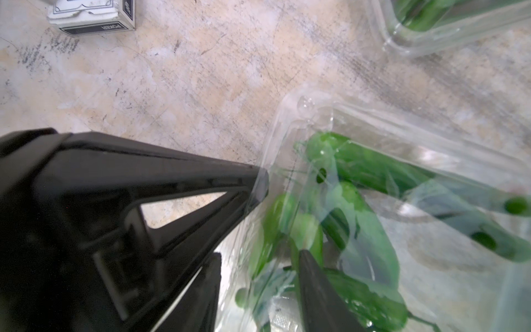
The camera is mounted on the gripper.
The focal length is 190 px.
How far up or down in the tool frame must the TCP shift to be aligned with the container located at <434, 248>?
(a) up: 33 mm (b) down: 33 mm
(b) down: 33 mm
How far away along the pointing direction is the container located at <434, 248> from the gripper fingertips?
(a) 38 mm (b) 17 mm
(a) 38 mm
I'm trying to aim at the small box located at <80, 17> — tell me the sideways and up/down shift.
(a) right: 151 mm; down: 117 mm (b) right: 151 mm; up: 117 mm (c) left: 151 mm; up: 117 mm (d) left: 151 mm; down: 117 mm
(c) left: 151 mm; up: 117 mm
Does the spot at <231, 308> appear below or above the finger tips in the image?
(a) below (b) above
(a) below
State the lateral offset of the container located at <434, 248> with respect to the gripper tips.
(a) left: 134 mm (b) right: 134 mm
(b) right: 134 mm
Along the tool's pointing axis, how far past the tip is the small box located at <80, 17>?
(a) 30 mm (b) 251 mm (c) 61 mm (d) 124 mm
(d) 124 mm
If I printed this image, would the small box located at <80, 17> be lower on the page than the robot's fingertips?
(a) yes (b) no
(b) no
